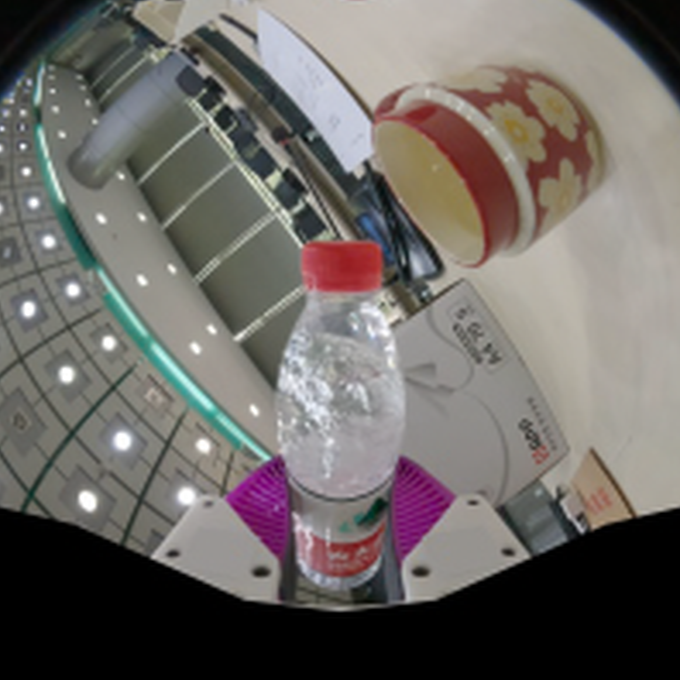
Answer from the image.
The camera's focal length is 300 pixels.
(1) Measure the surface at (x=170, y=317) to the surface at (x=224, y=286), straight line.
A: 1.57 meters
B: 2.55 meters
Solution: A
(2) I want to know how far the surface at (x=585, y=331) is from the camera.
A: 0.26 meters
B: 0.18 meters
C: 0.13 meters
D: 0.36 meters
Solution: B
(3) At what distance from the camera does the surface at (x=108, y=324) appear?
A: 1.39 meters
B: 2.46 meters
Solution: B
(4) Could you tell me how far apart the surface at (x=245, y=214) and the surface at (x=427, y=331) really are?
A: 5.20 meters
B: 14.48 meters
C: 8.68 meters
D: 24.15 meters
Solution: A
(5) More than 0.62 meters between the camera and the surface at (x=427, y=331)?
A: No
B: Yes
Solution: A
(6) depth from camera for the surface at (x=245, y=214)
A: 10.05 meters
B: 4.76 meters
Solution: B
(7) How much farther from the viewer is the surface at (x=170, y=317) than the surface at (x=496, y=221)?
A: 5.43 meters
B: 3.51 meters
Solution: B
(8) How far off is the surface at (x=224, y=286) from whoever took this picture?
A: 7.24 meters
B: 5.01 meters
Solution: B
